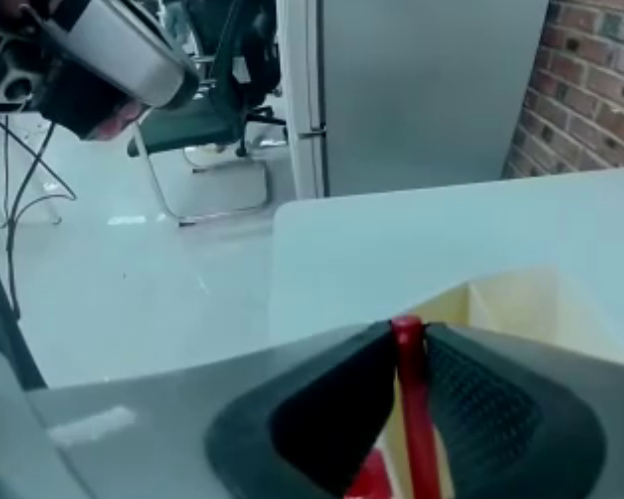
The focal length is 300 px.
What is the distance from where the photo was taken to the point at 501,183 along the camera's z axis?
321 mm

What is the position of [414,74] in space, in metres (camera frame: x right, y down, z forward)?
(0.186, -0.339, 0.493)

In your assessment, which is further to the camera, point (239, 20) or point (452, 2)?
point (239, 20)

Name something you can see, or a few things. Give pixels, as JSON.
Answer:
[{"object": "pen holder", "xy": [545, 311]}, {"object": "red pen", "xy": [414, 442]}]

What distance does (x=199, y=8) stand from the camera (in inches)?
45.34

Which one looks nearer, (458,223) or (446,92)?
(458,223)

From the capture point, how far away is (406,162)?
647 millimetres

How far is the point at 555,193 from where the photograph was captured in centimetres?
29.8

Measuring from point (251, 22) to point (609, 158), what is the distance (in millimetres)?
1704

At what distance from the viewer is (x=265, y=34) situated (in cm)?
146.9

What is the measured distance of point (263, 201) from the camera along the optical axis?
1.547 meters

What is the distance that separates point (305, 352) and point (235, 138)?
124.2 cm

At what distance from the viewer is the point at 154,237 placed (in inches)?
56.63

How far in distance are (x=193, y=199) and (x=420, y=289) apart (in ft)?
5.151

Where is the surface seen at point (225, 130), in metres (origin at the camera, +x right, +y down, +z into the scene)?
(-0.360, -0.452, 1.160)

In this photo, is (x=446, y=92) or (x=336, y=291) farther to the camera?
(x=446, y=92)

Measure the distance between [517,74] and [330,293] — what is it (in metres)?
0.642

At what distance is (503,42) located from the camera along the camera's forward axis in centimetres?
43.1
